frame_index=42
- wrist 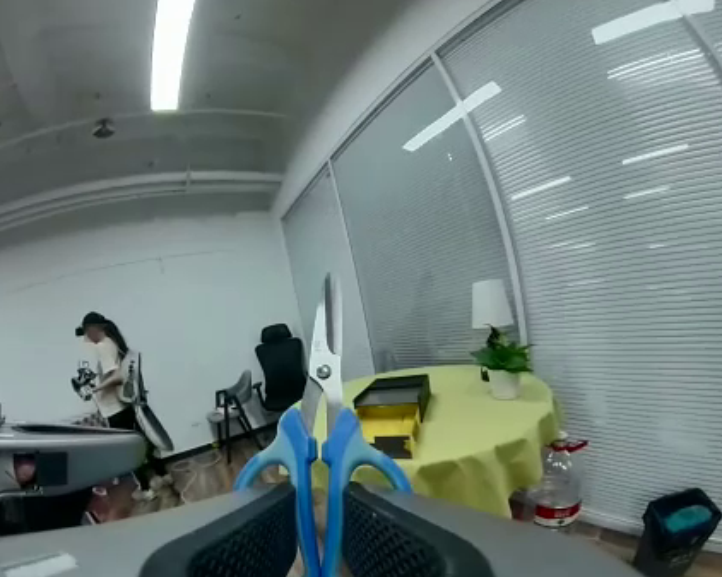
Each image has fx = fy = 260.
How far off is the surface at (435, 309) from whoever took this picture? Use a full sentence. From the viewpoint of this photo, the surface at (435, 309) is 1.45 m away.
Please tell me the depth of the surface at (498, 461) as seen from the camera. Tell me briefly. The surface at (498, 461) is at a depth of 0.45 m.
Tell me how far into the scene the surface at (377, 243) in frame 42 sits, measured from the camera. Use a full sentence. By my estimate, the surface at (377, 243) in frame 42 is 1.78 m from the camera.
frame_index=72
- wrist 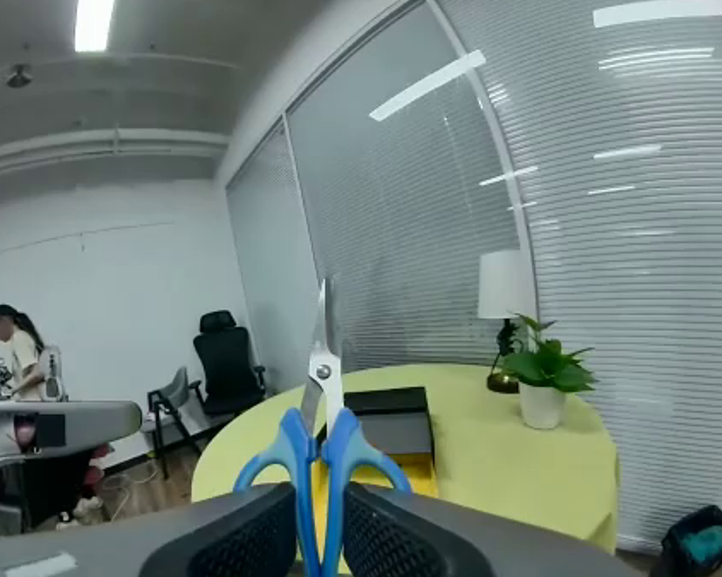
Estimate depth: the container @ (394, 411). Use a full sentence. The estimated depth of the container @ (394, 411) from the camera is 0.49 m.
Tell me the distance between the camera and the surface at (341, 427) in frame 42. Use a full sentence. Looking through the camera, the surface at (341, 427) in frame 42 is about 0.10 m away.
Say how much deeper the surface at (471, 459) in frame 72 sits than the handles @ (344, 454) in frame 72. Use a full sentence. Compared with the handles @ (344, 454) in frame 72, the surface at (471, 459) in frame 72 is farther from the lens by 0.29 m.
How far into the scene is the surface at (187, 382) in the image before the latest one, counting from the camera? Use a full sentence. The camera sees the surface at (187, 382) in the image before the latest one at a depth of 2.11 m.
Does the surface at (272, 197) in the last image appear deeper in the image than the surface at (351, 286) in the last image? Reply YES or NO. YES.
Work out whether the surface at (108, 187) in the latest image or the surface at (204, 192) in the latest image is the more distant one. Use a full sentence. Between the surface at (204, 192) in the latest image and the surface at (108, 187) in the latest image, the one that lies farther from the camera is the surface at (204, 192) in the latest image.
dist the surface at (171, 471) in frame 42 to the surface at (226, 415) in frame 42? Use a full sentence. The surface at (171, 471) in frame 42 and the surface at (226, 415) in frame 42 are 0.82 m apart.
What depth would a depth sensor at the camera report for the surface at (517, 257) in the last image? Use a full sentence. Looking through the camera, the surface at (517, 257) in the last image is about 0.66 m away.
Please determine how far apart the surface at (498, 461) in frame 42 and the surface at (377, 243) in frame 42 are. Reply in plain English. Straight-line distance, the surface at (498, 461) in frame 42 to the surface at (377, 243) in frame 42: 1.49 m.
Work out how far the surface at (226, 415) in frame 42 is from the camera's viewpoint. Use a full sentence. Measured from the camera, the surface at (226, 415) in frame 42 is 1.83 m away.
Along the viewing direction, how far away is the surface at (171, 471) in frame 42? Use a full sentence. By my estimate, the surface at (171, 471) in frame 42 is 1.56 m from the camera.
